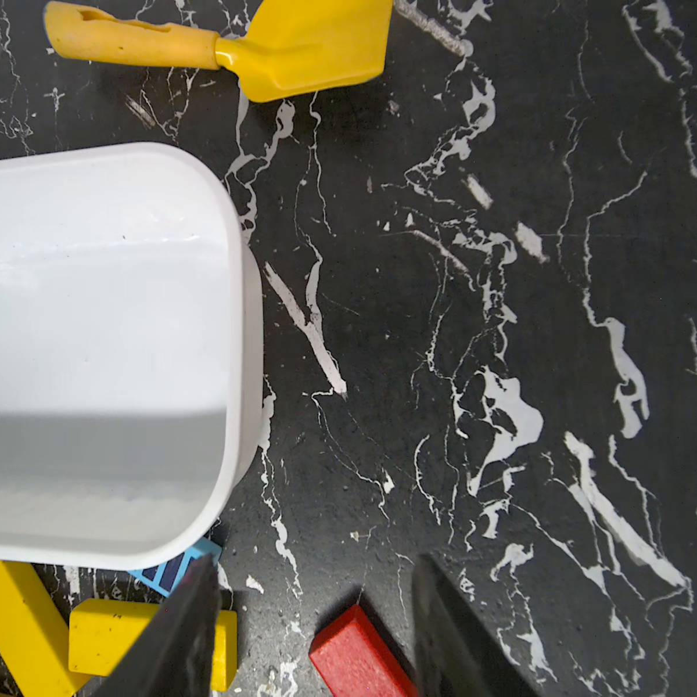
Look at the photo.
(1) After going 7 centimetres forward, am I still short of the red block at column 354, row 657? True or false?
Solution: False
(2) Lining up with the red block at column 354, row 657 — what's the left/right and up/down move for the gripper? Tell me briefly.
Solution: 1.7 centimetres to the right and 11.0 centimetres down, roughly.
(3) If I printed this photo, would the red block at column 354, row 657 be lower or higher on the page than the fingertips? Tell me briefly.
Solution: In the photo, the red block at column 354, row 657 appears lower than the fingertips.
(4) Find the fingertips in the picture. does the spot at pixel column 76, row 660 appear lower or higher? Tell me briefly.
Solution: The spot at pixel column 76, row 660 is lower in the picture.
